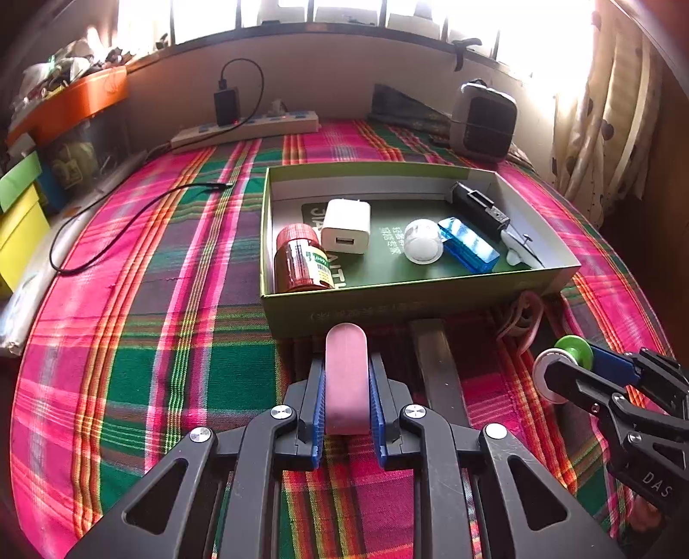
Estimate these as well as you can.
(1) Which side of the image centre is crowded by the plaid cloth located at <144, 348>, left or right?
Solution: left
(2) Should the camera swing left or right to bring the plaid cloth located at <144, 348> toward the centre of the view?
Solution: left
